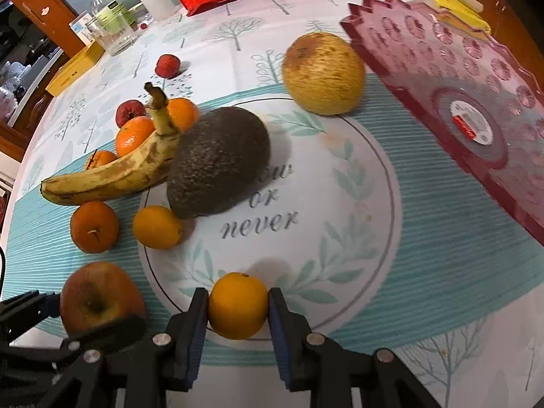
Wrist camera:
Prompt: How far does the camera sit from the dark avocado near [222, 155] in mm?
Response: around 129 mm

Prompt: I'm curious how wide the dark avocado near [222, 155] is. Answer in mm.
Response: around 55 mm

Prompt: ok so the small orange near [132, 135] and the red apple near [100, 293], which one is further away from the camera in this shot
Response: the small orange

